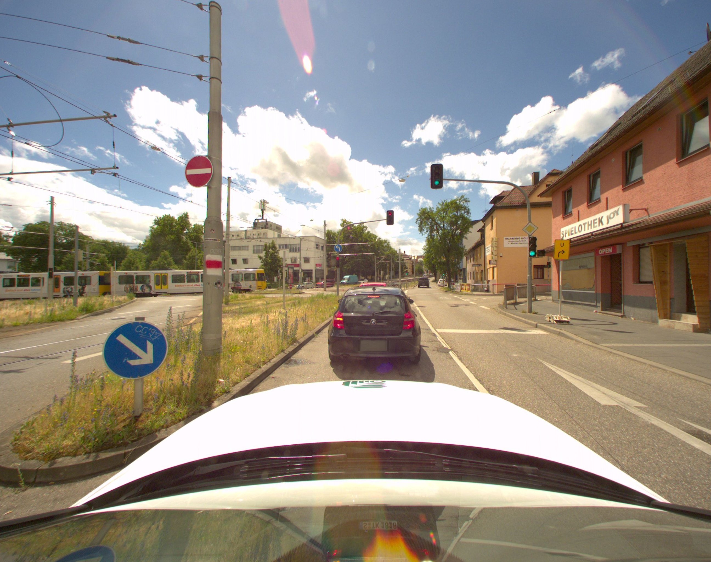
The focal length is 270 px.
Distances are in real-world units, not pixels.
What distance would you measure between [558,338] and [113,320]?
1579 cm

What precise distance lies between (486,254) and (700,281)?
24710 millimetres

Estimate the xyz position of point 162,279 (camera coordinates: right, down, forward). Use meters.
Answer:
(-25.90, 0.00, 34.78)

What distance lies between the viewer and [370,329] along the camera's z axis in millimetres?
4465

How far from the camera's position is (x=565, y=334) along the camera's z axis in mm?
6982

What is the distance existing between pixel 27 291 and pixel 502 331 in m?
51.1

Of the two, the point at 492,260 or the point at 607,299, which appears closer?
the point at 607,299

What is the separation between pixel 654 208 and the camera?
28.0ft

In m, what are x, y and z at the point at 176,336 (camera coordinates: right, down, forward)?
(-2.18, 0.67, 3.17)

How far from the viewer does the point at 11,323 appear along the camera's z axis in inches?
383

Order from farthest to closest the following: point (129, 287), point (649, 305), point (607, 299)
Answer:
1. point (129, 287)
2. point (607, 299)
3. point (649, 305)

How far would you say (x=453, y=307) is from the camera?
580 inches

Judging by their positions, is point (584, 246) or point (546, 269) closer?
point (584, 246)

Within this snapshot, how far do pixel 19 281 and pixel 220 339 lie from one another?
47455 mm

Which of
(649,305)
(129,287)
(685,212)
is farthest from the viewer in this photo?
(129,287)

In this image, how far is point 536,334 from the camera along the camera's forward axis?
729cm

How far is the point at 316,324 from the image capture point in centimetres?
839

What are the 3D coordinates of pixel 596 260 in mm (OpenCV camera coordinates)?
(10095, -823, 11382)

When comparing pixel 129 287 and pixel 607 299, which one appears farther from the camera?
pixel 129 287

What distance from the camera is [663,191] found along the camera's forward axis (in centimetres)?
820

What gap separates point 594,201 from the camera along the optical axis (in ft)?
37.6

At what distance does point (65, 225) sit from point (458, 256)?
97.5 meters

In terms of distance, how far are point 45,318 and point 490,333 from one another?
54.0ft
